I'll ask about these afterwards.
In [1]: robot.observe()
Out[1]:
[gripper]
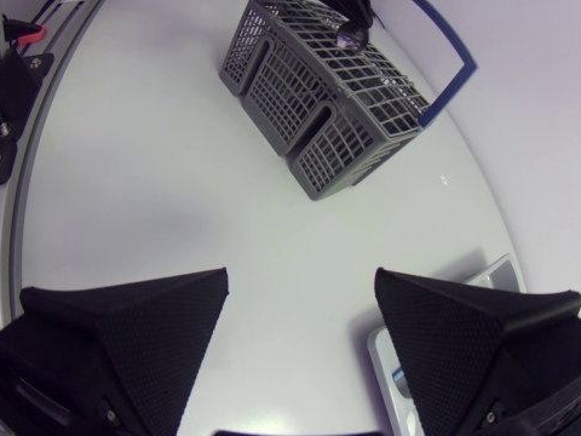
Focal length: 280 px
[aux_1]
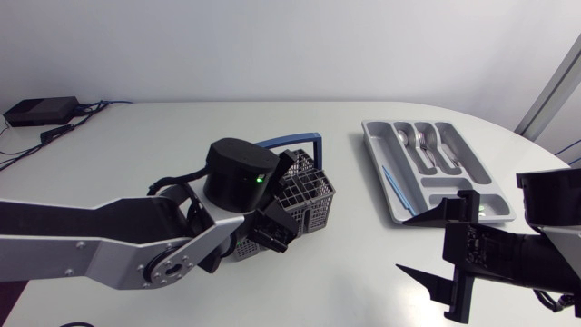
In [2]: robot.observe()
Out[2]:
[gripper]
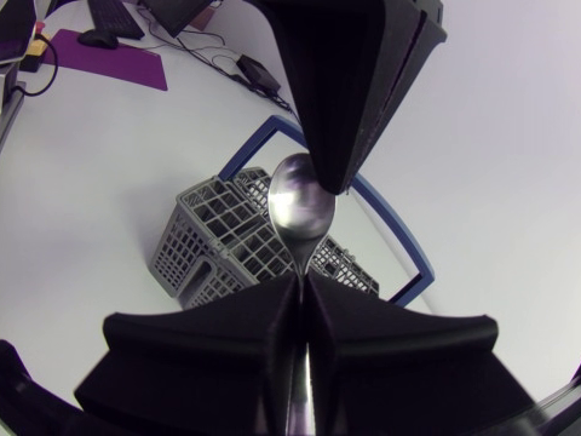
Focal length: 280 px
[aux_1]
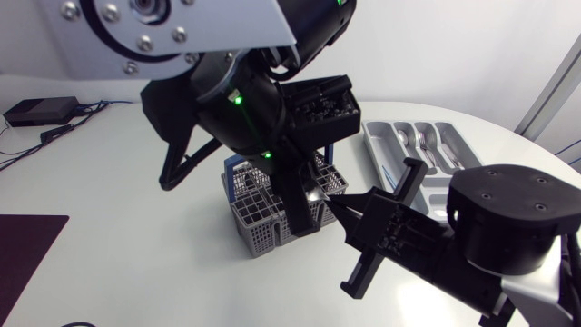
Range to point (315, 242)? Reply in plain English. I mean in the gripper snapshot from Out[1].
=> Around 27.5 cm.
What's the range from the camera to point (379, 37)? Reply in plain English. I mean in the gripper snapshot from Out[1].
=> About 71.4 cm.
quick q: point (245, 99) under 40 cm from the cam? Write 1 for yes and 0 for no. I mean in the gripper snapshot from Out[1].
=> 1
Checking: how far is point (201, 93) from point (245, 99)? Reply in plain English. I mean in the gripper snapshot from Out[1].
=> They're about 5.5 cm apart.
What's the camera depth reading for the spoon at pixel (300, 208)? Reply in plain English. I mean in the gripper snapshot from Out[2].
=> 10.3 cm.
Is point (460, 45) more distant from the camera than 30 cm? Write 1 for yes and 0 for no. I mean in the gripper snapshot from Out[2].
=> 1
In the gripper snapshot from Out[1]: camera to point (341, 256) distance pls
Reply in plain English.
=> 28.2 cm.
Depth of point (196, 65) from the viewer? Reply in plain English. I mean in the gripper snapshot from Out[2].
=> About 80.3 cm.
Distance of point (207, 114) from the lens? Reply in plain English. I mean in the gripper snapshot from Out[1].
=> It's about 28.1 cm away.
